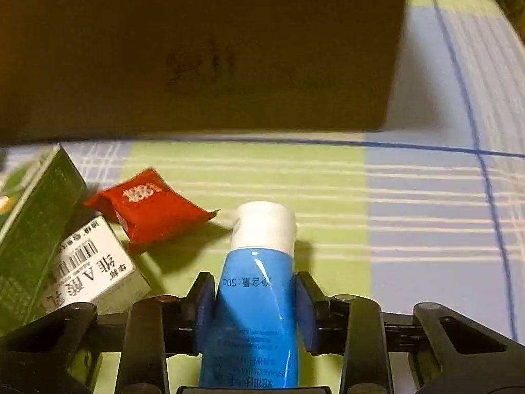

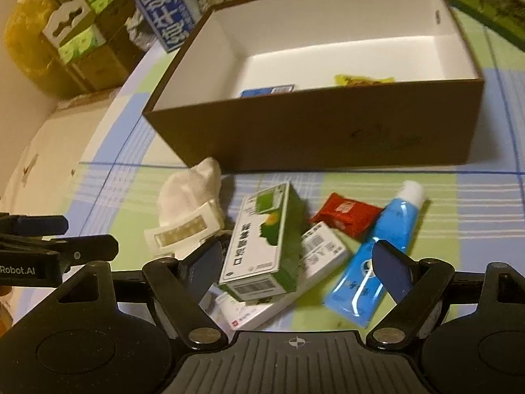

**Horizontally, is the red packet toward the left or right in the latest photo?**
right

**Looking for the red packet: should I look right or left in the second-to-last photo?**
left

